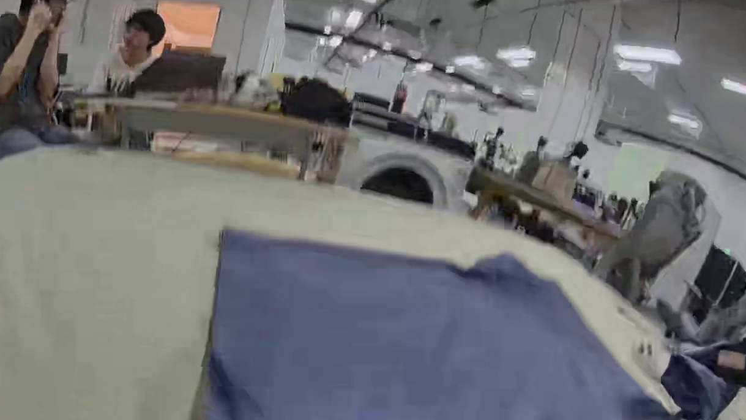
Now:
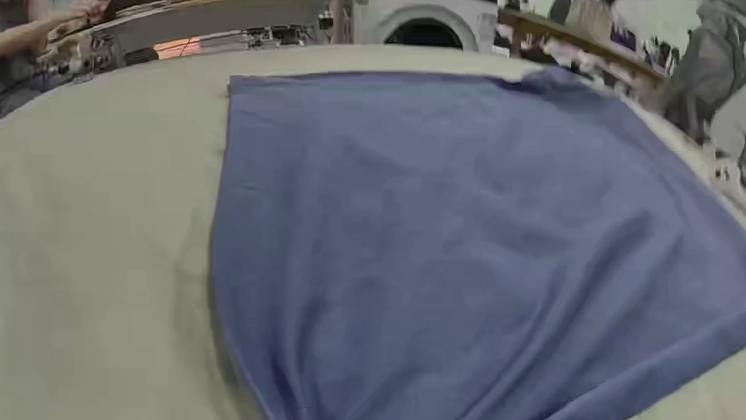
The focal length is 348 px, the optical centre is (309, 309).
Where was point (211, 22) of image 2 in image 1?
[214, 128]
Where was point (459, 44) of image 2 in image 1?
[430, 197]
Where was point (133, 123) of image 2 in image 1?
[131, 252]
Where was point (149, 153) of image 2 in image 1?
[145, 303]
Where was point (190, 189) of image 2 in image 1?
[180, 363]
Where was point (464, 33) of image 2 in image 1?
[437, 185]
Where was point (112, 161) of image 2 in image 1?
[111, 298]
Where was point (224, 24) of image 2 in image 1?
[225, 129]
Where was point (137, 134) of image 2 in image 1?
[134, 270]
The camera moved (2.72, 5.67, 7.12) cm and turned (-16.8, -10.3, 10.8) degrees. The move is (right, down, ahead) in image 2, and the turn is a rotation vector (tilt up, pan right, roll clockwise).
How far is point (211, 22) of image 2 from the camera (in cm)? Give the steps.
Same point in image 1: (214, 128)
Lens distortion: too large to triangulate
Depth by eye ≈ 86.6 cm
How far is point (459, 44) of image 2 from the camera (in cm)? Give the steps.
Same point in image 1: (430, 197)
Lens distortion: too large to triangulate
Depth by eye ≈ 104.2 cm
